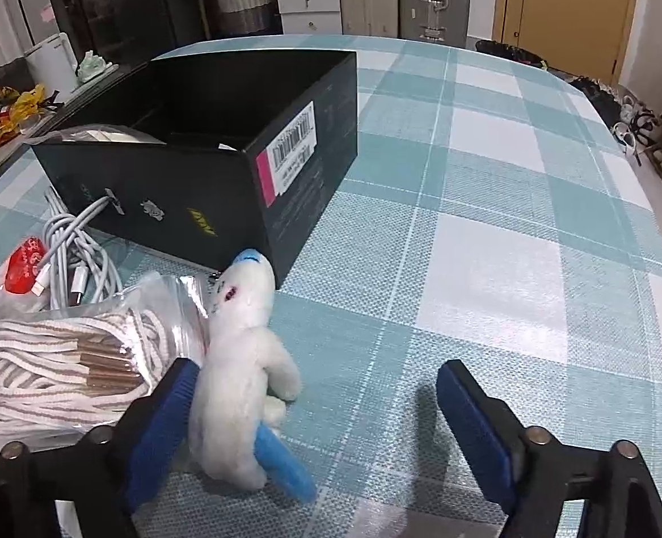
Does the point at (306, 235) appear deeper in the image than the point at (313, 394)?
Yes.
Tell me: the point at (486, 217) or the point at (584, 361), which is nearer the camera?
The point at (584, 361).
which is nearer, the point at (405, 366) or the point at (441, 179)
The point at (405, 366).
